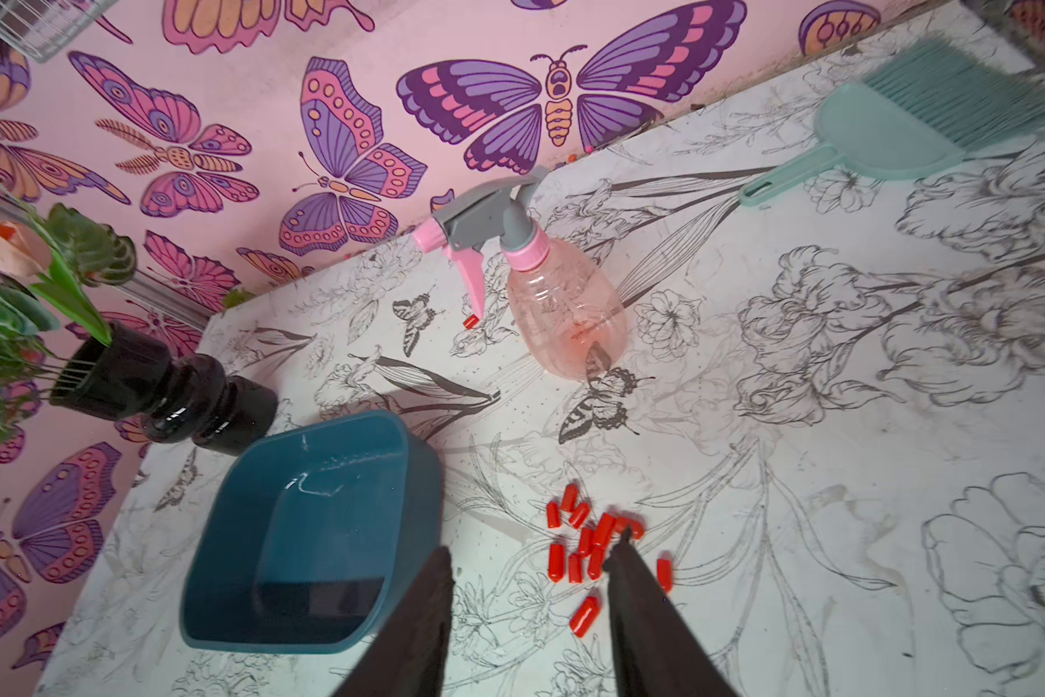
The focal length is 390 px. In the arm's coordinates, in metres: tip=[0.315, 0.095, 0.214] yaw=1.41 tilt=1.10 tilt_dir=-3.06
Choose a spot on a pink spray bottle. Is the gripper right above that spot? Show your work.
Pink spray bottle: pixel (566, 305)
Spot straight below the gripper: (671, 604)
Offset right in the picture: about -0.028 m
Offset up in the picture: about 0.165 m
Picture right, in the arm's axes = (cos(yaw), sin(yaw)) = (cos(1.41), sin(1.41)) = (0.160, 0.987)
Picture up, in the arm's axes = (-sin(yaw), cos(yaw)) = (-0.987, 0.160)
Move = offset right * picture right + offset up * picture up = -0.028 * (0.160, 0.987) + 0.165 * (-0.987, 0.160) = (-0.167, -0.001) m
Target = tip + move = (0.315, 0.095) + (-0.167, -0.001) = (0.148, 0.094) m
Length of the move = sqrt((-0.167)^2 + (-0.001)^2) = 0.167 m
Lined up (within 0.02 m)? 0.167 >= 0.02, so no
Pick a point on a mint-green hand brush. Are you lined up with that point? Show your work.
Mint-green hand brush: pixel (901, 125)
Spot straight below the gripper: (671, 604)
Offset right in the picture: about 0.235 m
Offset up in the picture: about 0.300 m
Picture right, in the arm's axes = (cos(yaw), sin(yaw)) = (cos(1.41), sin(1.41)) = (0.160, 0.987)
Picture up, in the arm's axes = (-sin(yaw), cos(yaw)) = (-0.987, 0.160)
Move = offset right * picture right + offset up * picture up = 0.235 * (0.160, 0.987) + 0.300 * (-0.987, 0.160) = (-0.258, 0.280) m
Target = tip + move = (0.315, 0.095) + (-0.258, 0.280) = (0.057, 0.375) m
Length of the move = sqrt((-0.258)^2 + 0.280^2) = 0.381 m
Lined up (within 0.02 m)? 0.381 >= 0.02, so no
